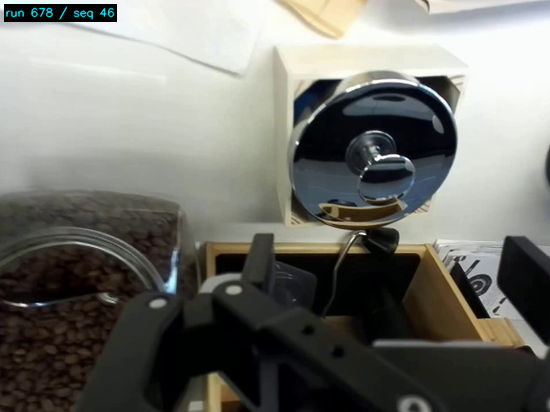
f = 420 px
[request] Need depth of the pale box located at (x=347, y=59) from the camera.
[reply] Roughly 0.295 m from the viewpoint.
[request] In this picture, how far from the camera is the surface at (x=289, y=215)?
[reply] It's roughly 0.347 m from the lens.
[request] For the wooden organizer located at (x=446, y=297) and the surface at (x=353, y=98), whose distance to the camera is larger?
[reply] The farther one is the wooden organizer located at (x=446, y=297).
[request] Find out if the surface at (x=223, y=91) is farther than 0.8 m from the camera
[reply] No
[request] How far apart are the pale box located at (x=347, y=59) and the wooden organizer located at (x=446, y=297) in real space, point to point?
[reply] Just about 0.276 m.
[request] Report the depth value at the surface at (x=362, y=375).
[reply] Depth: 0.074 m.
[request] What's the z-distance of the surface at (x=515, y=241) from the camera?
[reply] Looks like 0.144 m.
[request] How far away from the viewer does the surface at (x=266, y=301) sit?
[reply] Looks like 0.109 m.
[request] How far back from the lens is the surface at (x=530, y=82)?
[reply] Roughly 0.367 m from the viewpoint.
